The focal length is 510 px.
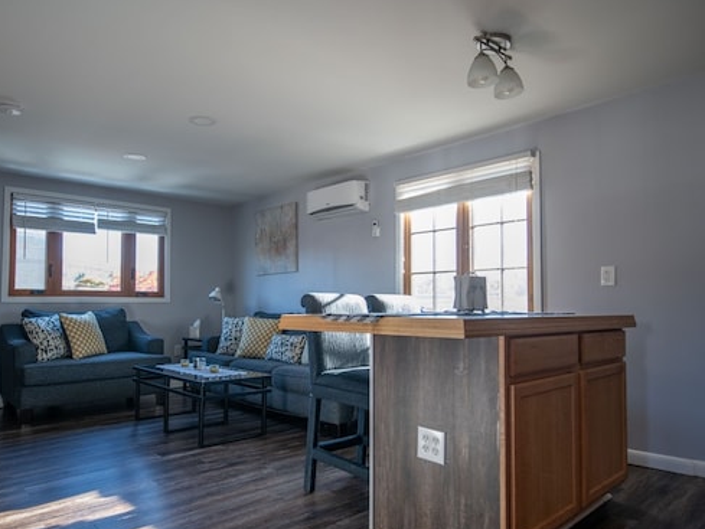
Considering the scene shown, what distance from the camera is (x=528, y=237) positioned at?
3.66 meters

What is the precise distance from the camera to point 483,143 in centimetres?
383

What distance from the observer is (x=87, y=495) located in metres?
2.34

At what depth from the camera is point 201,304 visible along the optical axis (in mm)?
5890

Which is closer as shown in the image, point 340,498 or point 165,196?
point 340,498

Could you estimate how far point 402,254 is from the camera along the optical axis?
14.3ft

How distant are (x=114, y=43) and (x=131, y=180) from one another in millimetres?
2820

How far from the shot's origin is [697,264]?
2.89m

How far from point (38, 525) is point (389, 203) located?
3.36 m

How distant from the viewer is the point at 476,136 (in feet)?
12.5

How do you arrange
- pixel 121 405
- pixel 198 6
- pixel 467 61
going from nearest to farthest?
pixel 198 6 < pixel 467 61 < pixel 121 405

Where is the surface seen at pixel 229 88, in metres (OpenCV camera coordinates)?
(-0.70, -1.00, 2.88)

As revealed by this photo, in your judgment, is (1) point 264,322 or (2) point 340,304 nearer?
(2) point 340,304

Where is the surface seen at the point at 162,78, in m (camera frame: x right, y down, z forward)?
(-1.03, -1.01, 2.72)

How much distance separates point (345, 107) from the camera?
3.23m

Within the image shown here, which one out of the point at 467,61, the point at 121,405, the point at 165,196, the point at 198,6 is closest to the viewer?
the point at 198,6

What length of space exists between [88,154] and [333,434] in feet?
9.70

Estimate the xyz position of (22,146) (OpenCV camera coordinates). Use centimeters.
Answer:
(-254, -91, 377)

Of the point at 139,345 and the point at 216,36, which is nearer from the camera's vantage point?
the point at 216,36

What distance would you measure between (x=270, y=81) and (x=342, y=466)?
202 cm

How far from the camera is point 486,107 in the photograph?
3.27 m

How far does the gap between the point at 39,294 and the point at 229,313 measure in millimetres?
2115

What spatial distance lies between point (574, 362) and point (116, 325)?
169 inches
